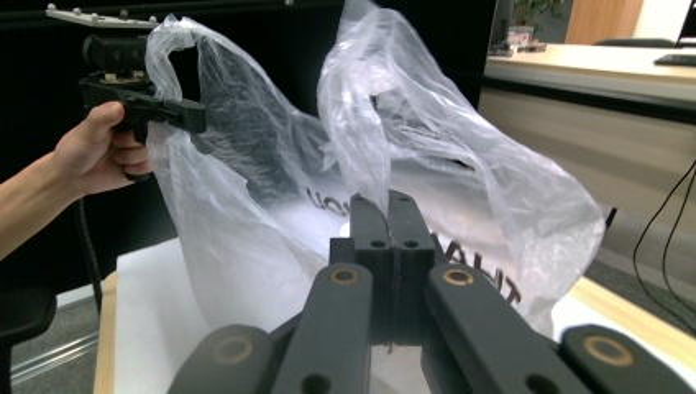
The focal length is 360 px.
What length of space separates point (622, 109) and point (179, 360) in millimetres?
1137

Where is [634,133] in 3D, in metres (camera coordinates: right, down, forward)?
(1.024, -0.223, 1.262)

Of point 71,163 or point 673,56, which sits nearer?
point 71,163

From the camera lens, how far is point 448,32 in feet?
4.578

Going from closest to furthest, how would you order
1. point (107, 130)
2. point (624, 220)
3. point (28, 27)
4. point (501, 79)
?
point (107, 130) < point (28, 27) < point (501, 79) < point (624, 220)

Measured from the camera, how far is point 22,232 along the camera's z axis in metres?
0.381

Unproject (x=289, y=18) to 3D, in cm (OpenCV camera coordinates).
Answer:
(-21.6, -66.6, 133.3)

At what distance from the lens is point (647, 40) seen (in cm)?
169.4

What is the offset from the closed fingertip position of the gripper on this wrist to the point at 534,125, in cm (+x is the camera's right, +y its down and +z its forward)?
(81.3, -31.8, 145.1)

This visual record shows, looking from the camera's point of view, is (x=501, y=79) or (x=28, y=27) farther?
(x=501, y=79)

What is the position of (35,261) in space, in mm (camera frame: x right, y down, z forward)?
(-1118, 234, 1268)

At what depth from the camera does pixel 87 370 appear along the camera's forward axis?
1194mm

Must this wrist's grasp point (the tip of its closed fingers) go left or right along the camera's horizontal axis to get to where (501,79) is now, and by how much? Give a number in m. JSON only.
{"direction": "right", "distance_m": 0.529}

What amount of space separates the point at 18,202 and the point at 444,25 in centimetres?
143.1

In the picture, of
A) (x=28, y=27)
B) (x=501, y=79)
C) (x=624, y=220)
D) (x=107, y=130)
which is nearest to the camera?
(x=107, y=130)

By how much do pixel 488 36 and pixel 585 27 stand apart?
3.630m

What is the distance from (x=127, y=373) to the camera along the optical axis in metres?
0.386

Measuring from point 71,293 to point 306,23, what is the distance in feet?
4.597

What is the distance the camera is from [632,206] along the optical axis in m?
1.332

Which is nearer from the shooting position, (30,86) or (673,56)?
(30,86)

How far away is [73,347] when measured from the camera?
128.4cm

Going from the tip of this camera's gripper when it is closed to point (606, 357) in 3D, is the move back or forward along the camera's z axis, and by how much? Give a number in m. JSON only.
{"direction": "back", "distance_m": 0.058}

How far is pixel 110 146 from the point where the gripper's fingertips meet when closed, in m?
0.370

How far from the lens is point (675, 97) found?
1116mm

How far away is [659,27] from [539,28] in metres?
1.285

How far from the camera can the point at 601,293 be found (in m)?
0.461

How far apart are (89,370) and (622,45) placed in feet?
8.808
